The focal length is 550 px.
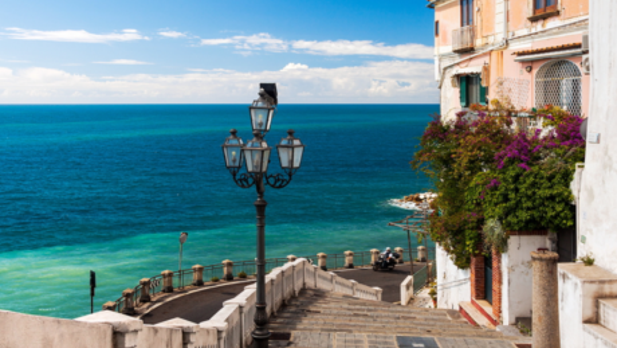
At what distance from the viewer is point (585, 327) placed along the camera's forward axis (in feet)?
35.0

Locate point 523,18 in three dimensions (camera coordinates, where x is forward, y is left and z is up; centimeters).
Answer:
(1924, -737, 536)

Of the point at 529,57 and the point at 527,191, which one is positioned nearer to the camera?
the point at 527,191

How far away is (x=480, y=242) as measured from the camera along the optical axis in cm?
1732

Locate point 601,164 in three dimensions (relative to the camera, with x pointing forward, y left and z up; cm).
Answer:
(1186, -604, 21)

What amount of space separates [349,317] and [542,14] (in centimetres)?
1152

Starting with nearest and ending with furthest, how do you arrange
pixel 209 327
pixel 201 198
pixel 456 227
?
1. pixel 209 327
2. pixel 456 227
3. pixel 201 198

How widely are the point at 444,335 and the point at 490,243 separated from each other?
316cm

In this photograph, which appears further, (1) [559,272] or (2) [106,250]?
(2) [106,250]

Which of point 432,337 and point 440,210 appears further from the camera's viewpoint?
point 440,210

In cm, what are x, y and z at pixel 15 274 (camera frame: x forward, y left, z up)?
(4011, 2199, -757)

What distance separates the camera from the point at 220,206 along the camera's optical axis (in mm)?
65530

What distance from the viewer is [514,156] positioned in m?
15.2

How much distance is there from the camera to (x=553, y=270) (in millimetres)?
9815

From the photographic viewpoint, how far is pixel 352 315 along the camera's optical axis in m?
15.3

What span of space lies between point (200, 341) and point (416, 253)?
41.6m

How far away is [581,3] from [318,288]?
12.0 m

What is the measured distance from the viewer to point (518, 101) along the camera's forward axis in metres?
19.6

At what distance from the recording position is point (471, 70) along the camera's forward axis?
73.4 feet

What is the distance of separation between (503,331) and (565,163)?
464cm

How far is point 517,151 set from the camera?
15224 mm

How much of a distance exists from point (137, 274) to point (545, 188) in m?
33.7

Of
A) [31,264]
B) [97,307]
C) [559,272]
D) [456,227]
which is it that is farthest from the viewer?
[31,264]
